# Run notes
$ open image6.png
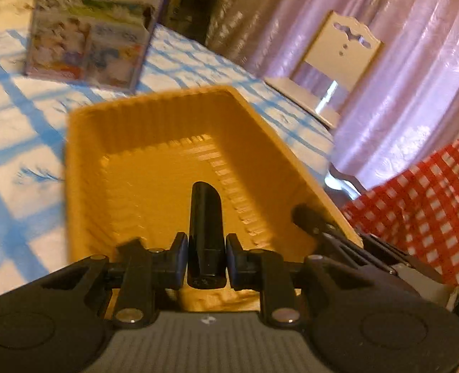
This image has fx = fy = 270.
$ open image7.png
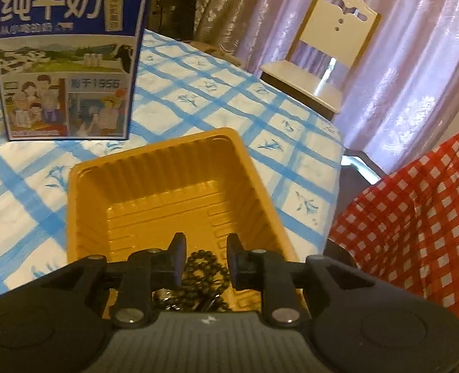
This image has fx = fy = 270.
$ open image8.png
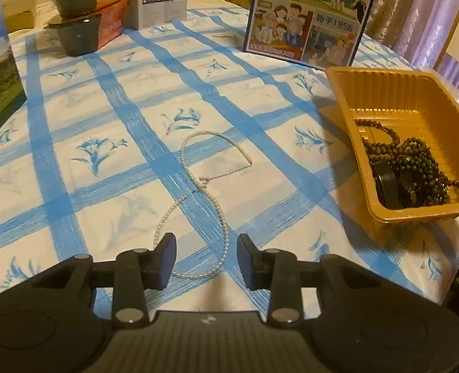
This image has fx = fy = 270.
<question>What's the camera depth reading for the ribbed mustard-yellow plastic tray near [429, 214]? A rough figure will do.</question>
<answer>8 in</answer>
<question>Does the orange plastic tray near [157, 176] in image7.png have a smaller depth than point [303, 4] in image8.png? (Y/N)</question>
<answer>Y</answer>
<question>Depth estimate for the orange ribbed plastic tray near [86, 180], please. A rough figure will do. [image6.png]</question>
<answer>9 in</answer>
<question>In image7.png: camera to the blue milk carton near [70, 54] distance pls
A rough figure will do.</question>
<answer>11 in</answer>
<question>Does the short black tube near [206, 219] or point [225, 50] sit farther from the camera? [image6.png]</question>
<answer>point [225, 50]</answer>
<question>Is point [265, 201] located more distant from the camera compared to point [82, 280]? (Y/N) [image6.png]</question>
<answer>Y</answer>
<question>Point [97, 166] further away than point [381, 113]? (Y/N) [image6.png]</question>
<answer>N</answer>
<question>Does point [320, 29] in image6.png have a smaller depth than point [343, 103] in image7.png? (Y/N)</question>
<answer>Y</answer>
